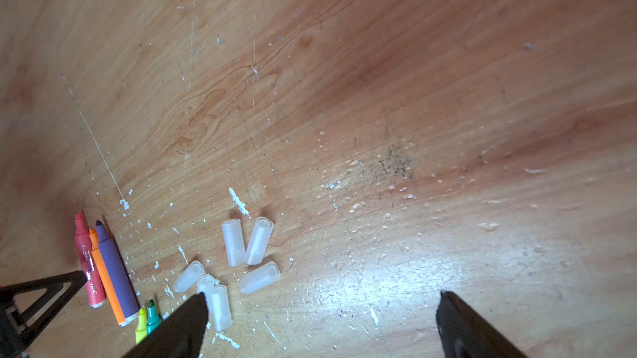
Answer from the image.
[INFO] lateral gap to the translucent plastic cap @ (x=262, y=231): 51mm left
[INFO] the pink pen @ (x=94, y=285) left/right of gripper: Left
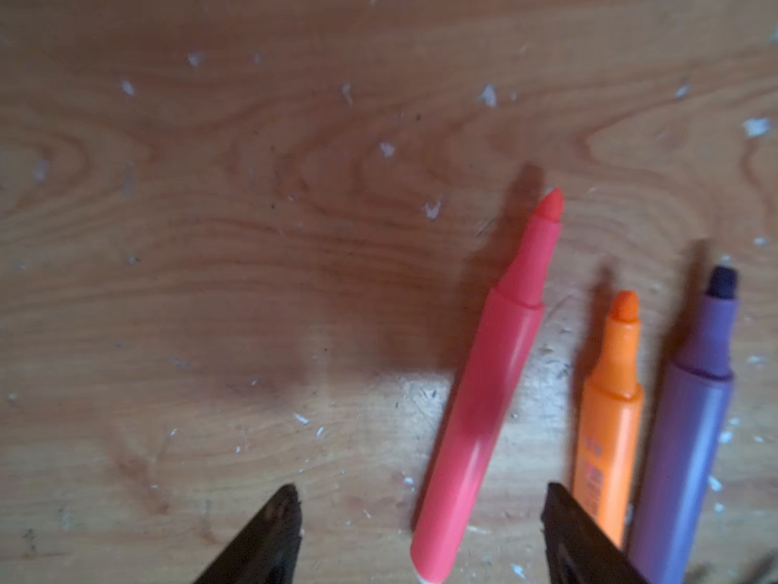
[INFO] lateral gap to the pink pen @ (x=515, y=308): 25mm right
[INFO] the orange pen @ (x=613, y=390) left/right of gripper: Right
